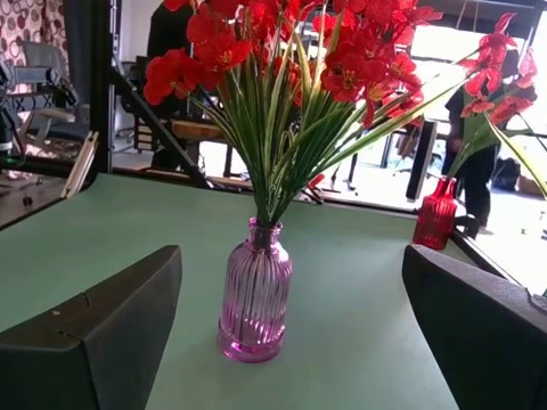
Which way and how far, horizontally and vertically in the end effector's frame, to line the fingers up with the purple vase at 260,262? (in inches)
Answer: You'd move 0.7 inches left and 4.2 inches down.
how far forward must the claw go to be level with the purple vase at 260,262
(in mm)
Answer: Roughly 186 millimetres.
